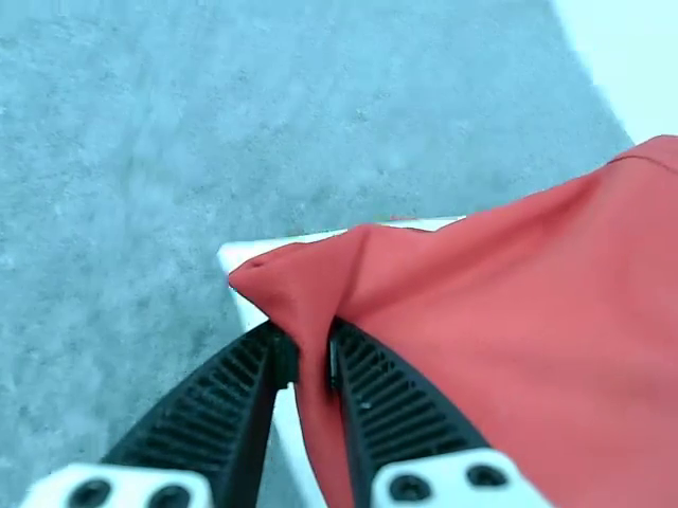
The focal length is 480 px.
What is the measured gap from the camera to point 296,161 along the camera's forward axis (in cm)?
26.3

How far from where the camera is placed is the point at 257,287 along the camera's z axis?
5.00 inches

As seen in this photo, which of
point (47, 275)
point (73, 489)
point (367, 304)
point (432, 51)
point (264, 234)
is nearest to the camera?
point (73, 489)

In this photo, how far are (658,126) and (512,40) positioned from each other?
14.1 centimetres

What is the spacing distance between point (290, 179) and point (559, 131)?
24.4cm

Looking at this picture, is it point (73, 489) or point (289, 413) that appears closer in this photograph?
point (73, 489)

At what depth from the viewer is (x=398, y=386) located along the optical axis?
0.325 feet

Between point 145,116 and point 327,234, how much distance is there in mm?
107

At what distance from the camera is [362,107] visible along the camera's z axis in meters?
0.306

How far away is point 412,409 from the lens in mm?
92

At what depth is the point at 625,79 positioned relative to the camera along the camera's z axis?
410 mm

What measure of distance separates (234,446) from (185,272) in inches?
5.28

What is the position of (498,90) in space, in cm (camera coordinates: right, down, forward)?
(13.4, -12.2, 37.5)

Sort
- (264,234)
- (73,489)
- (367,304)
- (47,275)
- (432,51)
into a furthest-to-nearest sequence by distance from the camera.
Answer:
(432,51), (264,234), (47,275), (367,304), (73,489)

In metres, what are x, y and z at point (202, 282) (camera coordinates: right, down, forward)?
(-0.053, 0.015, 0.209)

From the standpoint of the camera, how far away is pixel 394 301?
14.4cm

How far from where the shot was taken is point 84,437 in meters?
0.166

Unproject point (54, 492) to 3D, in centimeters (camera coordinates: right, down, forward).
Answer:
(-4.0, 3.6, 7.0)

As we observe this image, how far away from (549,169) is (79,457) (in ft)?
1.097

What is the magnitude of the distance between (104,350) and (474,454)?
0.149m

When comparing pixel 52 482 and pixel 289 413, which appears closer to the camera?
pixel 52 482

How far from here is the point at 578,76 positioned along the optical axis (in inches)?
16.93

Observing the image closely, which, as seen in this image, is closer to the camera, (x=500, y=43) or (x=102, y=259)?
(x=102, y=259)
